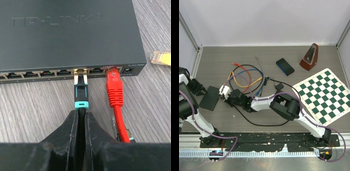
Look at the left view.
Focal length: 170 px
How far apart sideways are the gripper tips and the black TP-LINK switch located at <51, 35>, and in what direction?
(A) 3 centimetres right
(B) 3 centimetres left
(B) 3 centimetres left
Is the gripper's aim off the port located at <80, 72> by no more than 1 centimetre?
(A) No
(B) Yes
(A) No
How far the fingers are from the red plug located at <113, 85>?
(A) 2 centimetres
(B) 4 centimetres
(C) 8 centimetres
(B) 4 centimetres
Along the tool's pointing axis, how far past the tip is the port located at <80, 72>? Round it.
3 centimetres
